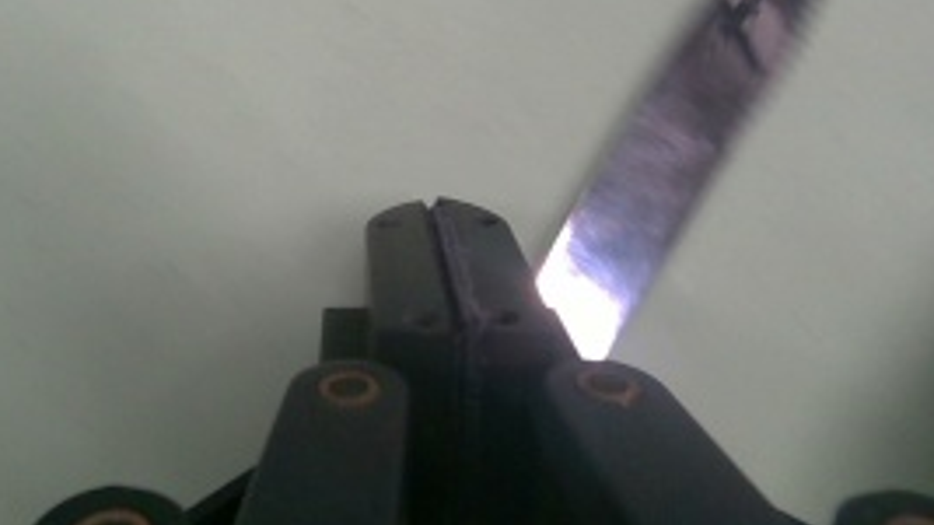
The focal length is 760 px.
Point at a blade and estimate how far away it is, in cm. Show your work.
Position in the image: (634, 204)
Endpoints: (668, 63), (749, 112)
Size in pixels = √((749 - 668)² + (112 - 63)²) = 95 px
Physical size ≈ 1.4 cm
Distance from the camera = focal length · physical size / size in pixels = 760 · 1.4 / 95 = 11.2 cm
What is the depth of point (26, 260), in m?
0.117
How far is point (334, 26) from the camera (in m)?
0.120
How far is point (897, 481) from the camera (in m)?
0.107
